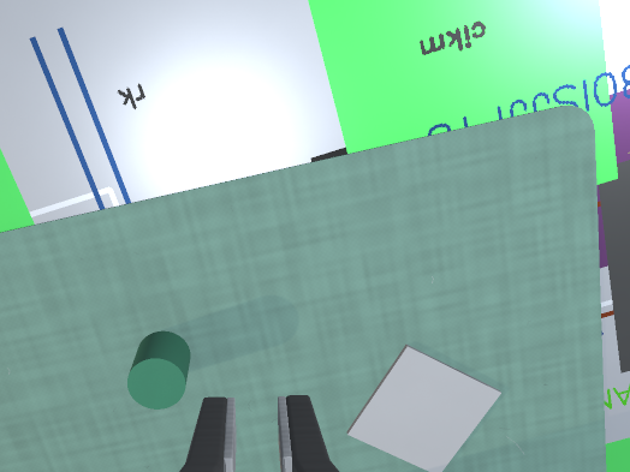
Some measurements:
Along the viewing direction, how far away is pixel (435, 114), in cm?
Looks like 31.5 cm.

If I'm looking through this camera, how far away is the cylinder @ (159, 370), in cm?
30.1 cm from the camera.

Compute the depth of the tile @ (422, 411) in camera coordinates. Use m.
Maybe 0.363 m.

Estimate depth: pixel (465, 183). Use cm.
Roughly 32.7 cm.

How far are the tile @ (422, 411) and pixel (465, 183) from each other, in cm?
About 14.2 cm, straight-line.

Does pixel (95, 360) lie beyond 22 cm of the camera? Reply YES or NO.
YES

